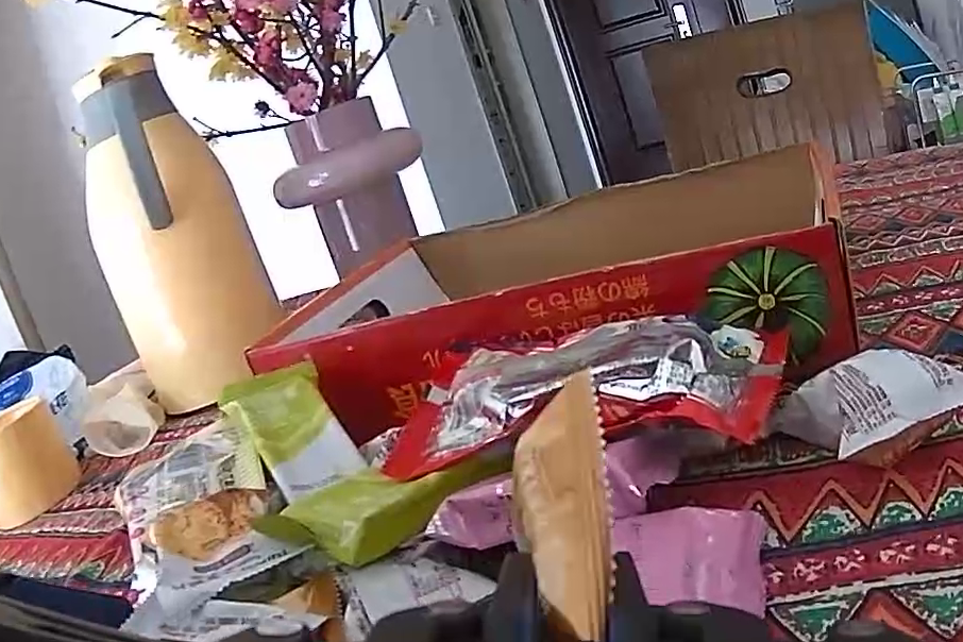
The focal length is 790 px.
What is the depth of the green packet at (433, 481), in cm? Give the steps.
True span ≈ 8.0 cm
Opposite edges: (311, 542), (501, 449)
Span in pixels = √((501 − 311)² + (542 − 449)²) = 212 px
Distance = focal length × true span / span in pixels = 790 × 8.0 / 212 = 29.8 cm
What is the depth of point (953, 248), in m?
0.44
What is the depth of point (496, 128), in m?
3.68
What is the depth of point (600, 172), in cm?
488.9
